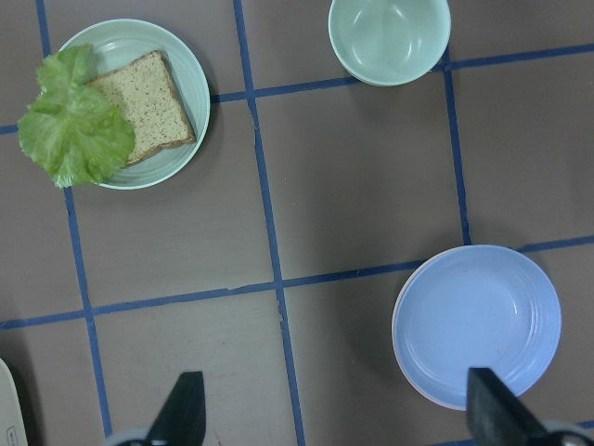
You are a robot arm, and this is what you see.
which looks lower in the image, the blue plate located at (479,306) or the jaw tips The jaw tips are lower in the image.
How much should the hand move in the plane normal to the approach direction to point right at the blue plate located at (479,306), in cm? The gripper should go 20.9 cm to the right and 8.6 cm down.
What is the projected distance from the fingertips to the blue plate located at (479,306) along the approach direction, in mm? Something like 371 mm.
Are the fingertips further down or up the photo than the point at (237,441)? In the photo, the fingertips appear further up.
